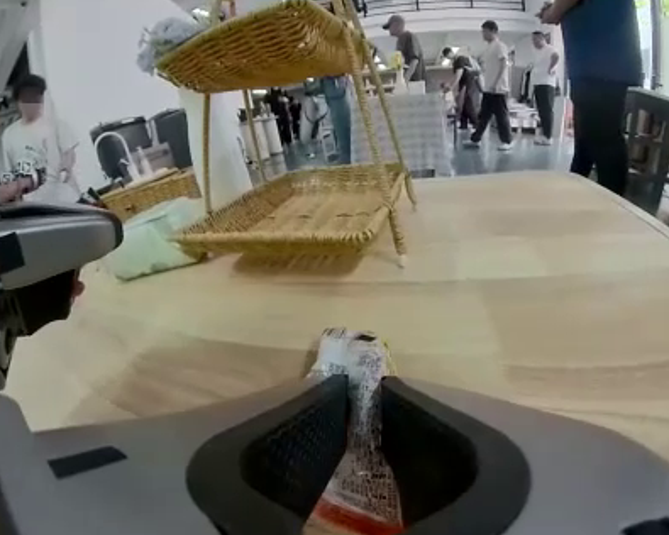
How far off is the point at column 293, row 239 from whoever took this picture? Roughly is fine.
About 191 mm.

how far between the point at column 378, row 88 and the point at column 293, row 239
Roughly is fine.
It's about 198 mm.

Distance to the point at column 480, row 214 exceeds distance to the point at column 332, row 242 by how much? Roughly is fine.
About 114 mm.

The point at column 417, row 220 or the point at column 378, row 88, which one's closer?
Pretty sure it's the point at column 378, row 88.

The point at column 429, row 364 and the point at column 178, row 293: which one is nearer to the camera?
The point at column 429, row 364, I think.

